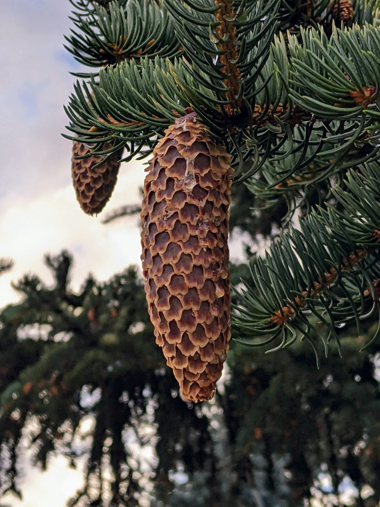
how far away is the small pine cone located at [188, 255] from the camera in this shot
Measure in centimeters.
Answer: Roughly 35.1 centimeters.
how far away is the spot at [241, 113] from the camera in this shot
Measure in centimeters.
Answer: Roughly 37.5 centimeters.
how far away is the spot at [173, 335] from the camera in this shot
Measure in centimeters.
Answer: Roughly 34.9 centimeters.
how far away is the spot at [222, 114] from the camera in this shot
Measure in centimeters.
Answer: Roughly 37.1 centimeters.
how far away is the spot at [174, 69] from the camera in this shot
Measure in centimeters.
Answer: Roughly 39.2 centimeters.
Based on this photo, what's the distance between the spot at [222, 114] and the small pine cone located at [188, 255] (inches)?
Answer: roughly 2.6 inches
